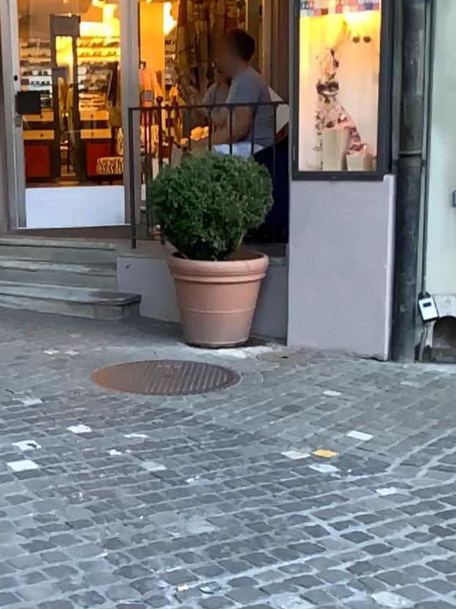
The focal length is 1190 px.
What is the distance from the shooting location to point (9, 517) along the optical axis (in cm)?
376

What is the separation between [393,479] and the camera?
14.4ft

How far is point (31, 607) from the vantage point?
310 centimetres

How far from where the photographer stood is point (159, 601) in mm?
3184

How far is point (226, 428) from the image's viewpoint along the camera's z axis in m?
4.96
